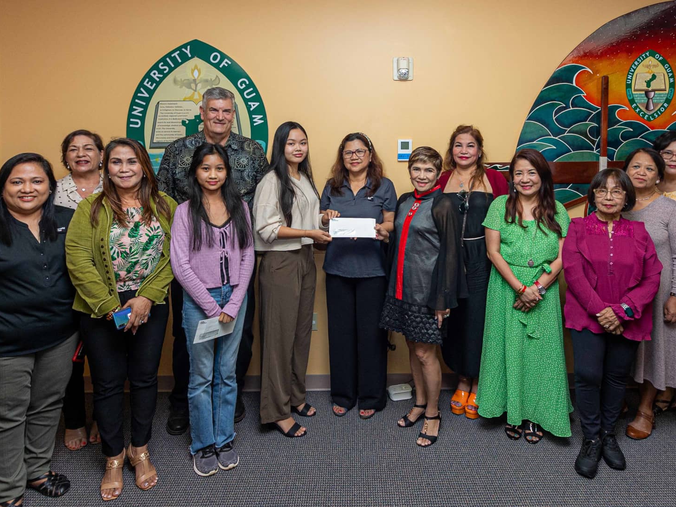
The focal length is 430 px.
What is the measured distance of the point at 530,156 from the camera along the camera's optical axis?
2.26 m

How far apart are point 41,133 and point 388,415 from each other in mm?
3122

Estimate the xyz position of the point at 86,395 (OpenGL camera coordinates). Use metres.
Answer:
(-1.88, -1.07, -3.37)

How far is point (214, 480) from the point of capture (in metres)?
2.21

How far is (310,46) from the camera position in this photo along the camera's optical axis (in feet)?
10.1

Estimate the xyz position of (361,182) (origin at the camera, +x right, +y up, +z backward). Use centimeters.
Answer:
(16, 45, -269)

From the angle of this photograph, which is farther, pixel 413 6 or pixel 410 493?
pixel 413 6

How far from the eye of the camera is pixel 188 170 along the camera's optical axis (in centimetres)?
258

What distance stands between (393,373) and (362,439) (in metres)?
0.78

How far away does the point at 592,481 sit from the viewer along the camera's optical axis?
2037 mm

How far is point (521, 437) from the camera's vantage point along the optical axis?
8.02 feet

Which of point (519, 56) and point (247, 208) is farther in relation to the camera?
point (519, 56)

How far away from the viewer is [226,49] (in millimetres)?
3102

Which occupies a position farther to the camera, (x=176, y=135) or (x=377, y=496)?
(x=176, y=135)

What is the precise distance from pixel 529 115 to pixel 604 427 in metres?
2.11

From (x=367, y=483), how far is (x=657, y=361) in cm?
180

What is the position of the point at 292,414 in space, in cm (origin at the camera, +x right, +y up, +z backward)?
(-29, -105, -280)

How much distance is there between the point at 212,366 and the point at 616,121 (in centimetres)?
315

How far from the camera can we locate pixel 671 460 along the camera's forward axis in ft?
7.15

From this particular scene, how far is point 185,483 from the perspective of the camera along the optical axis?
220 cm

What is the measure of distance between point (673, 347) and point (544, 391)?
2.70 ft
